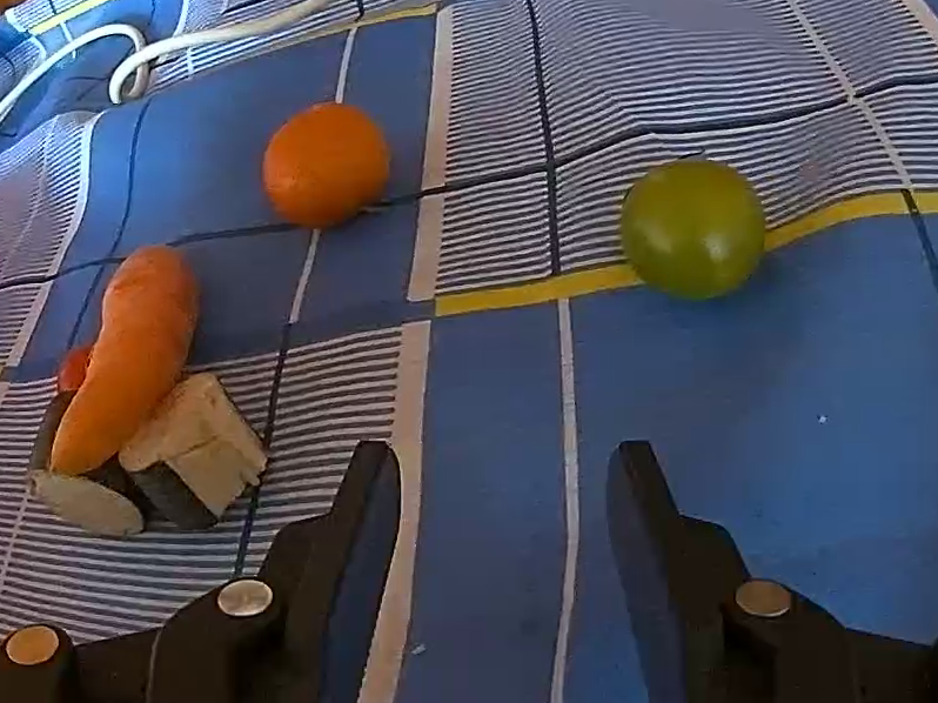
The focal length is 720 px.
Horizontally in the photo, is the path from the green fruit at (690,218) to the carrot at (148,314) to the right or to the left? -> left
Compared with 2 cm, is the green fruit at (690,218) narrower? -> no
